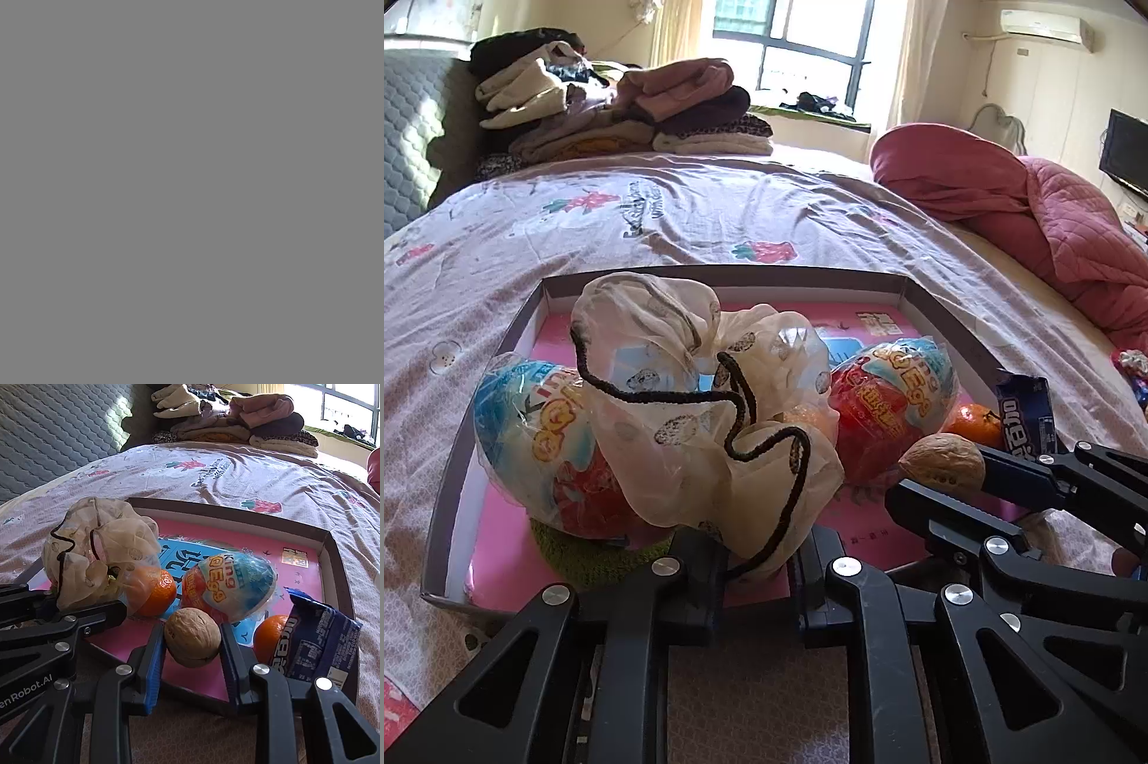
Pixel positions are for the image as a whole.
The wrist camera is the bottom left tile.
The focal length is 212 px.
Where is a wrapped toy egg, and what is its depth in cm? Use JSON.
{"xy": [229, 586], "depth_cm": 12.8}
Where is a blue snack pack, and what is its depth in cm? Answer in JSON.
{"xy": [315, 644], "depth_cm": 8.3}
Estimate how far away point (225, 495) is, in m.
0.368
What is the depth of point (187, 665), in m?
0.104
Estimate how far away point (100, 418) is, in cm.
74.3
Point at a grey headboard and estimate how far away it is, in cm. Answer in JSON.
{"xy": [41, 428], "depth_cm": 49.7}
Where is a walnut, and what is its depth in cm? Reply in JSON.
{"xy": [192, 637], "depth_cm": 9.9}
